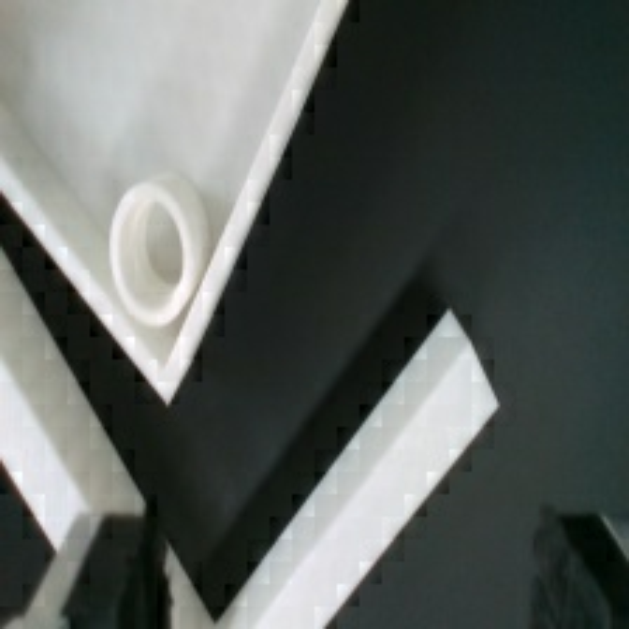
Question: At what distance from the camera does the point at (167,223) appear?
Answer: 20.2 centimeters.

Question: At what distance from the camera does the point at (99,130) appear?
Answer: 19.6 centimeters.

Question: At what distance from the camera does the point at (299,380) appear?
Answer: 21.3 centimeters.

